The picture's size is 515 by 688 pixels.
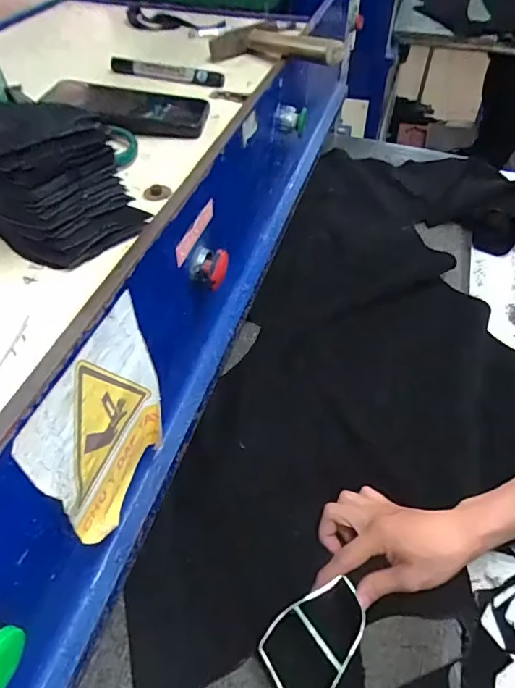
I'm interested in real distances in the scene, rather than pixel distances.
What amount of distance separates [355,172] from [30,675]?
940mm

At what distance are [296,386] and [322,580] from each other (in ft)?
0.823

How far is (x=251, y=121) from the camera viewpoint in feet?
1.536

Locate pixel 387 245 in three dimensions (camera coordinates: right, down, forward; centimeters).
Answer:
(22.6, -17.2, 79.3)

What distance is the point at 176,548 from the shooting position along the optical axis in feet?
1.527

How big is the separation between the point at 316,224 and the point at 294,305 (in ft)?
0.633

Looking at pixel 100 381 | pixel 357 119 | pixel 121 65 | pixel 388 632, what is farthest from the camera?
pixel 357 119

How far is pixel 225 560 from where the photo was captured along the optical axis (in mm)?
467

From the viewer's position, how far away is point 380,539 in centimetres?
42.7

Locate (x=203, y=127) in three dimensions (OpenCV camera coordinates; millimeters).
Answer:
(-53, -212, 447)

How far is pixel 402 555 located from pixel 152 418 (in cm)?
26.2

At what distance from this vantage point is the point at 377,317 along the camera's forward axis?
70.2cm

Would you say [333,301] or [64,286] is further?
[333,301]

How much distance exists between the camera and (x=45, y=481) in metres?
0.270

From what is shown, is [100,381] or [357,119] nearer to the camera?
[100,381]

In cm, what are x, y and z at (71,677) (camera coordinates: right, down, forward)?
(-13.3, 23.8, 32.6)

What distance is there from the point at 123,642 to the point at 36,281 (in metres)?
0.332

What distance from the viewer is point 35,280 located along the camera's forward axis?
1.030 feet

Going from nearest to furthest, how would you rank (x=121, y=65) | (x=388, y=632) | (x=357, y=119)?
(x=388, y=632), (x=121, y=65), (x=357, y=119)

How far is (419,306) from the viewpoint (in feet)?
2.321

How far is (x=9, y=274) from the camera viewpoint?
0.318 m

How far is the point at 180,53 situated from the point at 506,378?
2.085 feet

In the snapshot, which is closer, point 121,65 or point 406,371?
point 121,65
